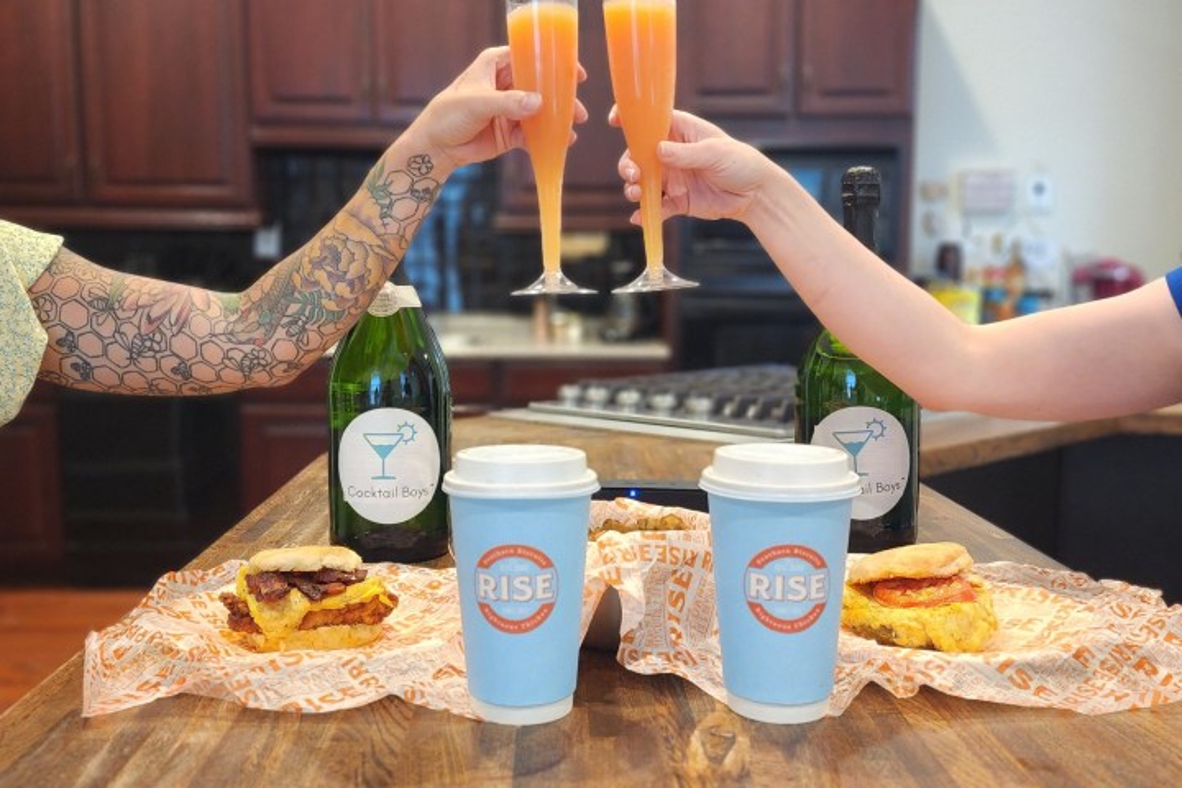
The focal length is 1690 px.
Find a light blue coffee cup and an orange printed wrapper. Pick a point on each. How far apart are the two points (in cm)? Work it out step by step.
Light blue coffee cup: at (519, 577), depth: about 99.4 cm
Orange printed wrapper: at (289, 678), depth: about 105.4 cm
Offset across the image: about 16.2 cm
Depth offset = 105.4 - 99.4 = 6.0 cm
Distance = sqrt(offset across the image^2 + depth offset^2) = sqrt(16.2^2 + 6.0^2) = 17.3 cm
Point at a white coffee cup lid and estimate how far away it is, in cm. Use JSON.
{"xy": [521, 471], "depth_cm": 98.9}
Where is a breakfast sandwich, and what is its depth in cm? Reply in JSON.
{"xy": [306, 601], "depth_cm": 112.4}
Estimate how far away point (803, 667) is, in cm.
100.4
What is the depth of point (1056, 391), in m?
1.356
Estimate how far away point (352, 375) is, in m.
1.446
